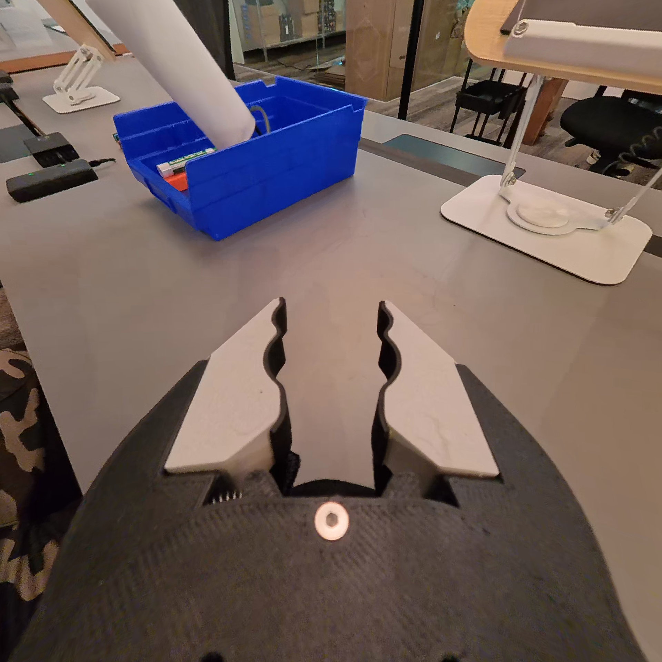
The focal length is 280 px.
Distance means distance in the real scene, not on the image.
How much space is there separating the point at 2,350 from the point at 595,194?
2.633ft

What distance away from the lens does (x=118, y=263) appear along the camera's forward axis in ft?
1.14

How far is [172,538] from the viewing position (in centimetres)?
4.7

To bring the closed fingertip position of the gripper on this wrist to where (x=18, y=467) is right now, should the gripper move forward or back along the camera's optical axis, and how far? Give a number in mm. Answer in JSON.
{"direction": "forward", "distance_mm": 86}

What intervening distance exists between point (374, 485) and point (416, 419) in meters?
0.15

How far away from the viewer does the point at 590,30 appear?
9.04 inches

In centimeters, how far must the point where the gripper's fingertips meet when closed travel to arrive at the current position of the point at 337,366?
11.0

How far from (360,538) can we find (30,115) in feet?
4.20

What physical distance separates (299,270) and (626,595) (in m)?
0.35

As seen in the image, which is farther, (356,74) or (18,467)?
(356,74)

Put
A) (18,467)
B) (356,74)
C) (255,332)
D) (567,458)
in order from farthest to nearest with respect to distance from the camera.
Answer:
(356,74), (18,467), (567,458), (255,332)

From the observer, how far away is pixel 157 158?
0.43 meters

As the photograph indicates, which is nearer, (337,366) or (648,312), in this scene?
(337,366)

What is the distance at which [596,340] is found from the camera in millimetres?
261

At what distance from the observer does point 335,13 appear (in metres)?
4.29

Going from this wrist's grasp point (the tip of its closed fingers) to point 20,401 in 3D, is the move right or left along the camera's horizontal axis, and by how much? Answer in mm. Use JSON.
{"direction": "left", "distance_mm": 301}

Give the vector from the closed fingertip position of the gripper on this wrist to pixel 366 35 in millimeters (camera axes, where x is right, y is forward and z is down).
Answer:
(330, 2449, -2755)

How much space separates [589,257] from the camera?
12.79 inches

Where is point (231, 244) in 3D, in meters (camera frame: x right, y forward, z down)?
(-0.131, 0.367, -0.114)

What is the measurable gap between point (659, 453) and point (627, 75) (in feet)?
1.00

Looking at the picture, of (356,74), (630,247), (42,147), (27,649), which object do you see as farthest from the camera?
(356,74)

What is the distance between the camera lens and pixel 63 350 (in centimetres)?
26.9

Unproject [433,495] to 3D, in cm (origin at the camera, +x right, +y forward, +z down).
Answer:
(2.4, 6.5, 3.9)

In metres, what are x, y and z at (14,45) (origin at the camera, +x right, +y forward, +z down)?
(-1.380, 1.211, -1.245)

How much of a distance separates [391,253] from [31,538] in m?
0.42

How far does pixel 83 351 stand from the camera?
0.879 ft

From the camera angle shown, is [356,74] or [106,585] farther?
[356,74]
